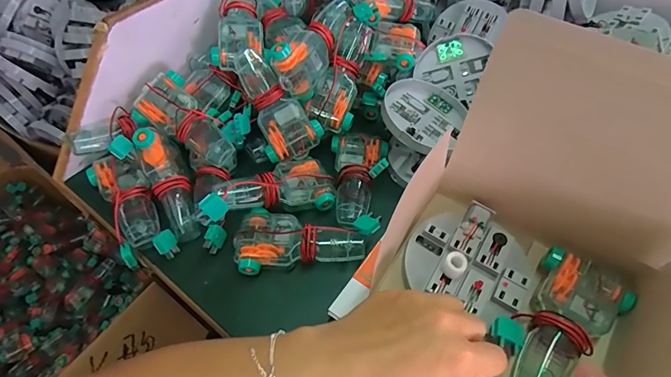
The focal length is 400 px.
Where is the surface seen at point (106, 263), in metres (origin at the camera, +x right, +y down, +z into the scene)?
(-0.517, 0.168, 0.894)

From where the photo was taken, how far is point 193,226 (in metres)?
0.400

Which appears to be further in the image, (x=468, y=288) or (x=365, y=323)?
(x=468, y=288)

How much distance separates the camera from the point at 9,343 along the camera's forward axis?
0.789 meters

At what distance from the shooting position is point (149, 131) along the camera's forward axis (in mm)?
402

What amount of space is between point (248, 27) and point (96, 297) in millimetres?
744

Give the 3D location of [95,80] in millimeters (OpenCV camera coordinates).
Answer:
(-248, -112, 405)

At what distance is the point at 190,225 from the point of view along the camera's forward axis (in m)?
0.401

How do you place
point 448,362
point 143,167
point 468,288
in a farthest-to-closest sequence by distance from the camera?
point 143,167, point 468,288, point 448,362

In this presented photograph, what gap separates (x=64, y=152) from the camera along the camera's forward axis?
426 millimetres

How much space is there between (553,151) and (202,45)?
15.86 inches

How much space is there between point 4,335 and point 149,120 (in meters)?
0.716

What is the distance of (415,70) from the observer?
48.9cm

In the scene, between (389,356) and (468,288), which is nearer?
(389,356)

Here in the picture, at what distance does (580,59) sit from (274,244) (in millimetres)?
286

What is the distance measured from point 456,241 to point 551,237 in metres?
0.081

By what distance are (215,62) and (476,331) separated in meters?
0.372

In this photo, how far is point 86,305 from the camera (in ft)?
2.818

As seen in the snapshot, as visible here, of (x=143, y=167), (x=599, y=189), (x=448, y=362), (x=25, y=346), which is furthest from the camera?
(x=25, y=346)

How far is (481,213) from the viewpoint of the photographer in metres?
0.350

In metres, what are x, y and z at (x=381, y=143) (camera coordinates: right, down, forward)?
(0.053, -0.052, 0.462)

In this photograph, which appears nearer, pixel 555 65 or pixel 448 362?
pixel 448 362

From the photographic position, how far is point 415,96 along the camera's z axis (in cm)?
46.6
